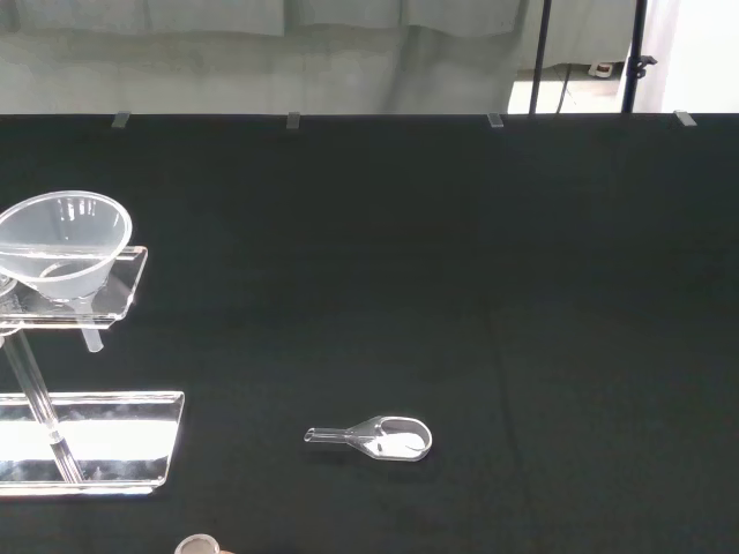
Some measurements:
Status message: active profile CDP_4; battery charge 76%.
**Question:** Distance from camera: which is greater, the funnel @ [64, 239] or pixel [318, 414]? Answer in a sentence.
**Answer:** Measured from the camera, the farther of the funnel @ [64, 239] and pixel [318, 414] is pixel [318, 414].

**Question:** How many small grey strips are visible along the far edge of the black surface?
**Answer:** Four strips

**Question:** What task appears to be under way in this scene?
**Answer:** The handling or arrangement of laboratory ware on a table appears to be under way.

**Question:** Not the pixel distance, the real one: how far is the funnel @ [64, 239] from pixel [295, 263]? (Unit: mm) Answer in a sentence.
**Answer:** The vector from the funnel @ [64, 239] to pixel [295, 263] has a length of 314 millimetres.

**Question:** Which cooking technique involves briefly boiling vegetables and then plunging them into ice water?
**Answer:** Blanching

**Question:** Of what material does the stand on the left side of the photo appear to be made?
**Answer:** Clear plastic, such as acrylic

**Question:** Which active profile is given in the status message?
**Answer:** The active profile is CDP_4.

